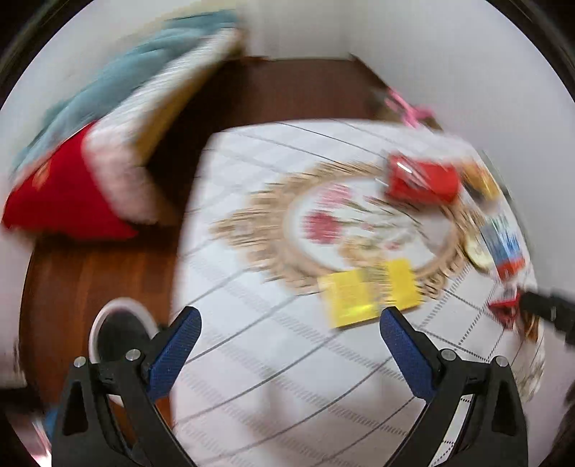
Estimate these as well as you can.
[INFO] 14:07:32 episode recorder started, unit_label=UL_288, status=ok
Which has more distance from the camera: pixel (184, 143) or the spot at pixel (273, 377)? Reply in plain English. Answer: I think pixel (184, 143).
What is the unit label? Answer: UL_288
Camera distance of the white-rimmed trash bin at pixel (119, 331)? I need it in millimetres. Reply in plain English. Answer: I'd say 424 mm.
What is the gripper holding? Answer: The gripper isn't holding anything.
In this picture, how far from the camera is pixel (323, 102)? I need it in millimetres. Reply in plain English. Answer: I'd say 1185 mm.
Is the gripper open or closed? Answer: Open
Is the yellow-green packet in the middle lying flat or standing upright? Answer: Lying flat
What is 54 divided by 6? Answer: 9
